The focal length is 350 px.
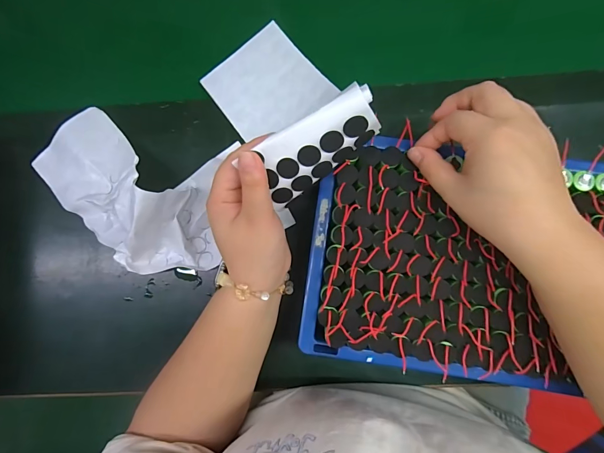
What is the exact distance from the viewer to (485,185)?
0.249 m

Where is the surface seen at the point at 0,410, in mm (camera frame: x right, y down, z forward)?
(-1083, 657, 1183)

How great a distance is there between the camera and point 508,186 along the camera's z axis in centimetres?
24.1

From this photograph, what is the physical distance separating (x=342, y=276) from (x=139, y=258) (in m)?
0.223

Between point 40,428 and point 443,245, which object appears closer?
point 443,245

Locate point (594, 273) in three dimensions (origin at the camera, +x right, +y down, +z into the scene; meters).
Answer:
(0.189, 0.031, 0.235)

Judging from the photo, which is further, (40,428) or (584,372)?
(40,428)

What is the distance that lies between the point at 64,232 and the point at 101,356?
15.2 cm

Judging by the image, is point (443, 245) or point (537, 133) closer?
point (537, 133)

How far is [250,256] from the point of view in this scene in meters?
0.279

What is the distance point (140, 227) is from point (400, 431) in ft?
0.956

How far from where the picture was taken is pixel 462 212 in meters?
0.266

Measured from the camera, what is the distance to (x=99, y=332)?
39.0cm

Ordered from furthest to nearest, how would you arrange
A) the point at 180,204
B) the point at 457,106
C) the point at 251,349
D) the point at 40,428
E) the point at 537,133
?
the point at 40,428 > the point at 180,204 > the point at 251,349 > the point at 457,106 > the point at 537,133

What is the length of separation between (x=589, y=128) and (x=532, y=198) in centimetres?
23.8

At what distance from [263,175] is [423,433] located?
0.739 feet

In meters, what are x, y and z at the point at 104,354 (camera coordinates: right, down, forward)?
(-0.232, 0.150, 0.393)

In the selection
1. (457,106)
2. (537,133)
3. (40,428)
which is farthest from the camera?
(40,428)

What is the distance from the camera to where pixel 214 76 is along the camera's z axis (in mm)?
404

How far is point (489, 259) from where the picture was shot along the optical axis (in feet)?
0.973

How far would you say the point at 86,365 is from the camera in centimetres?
39.1

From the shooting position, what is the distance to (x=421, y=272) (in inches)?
12.08

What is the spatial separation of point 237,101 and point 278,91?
0.049 meters
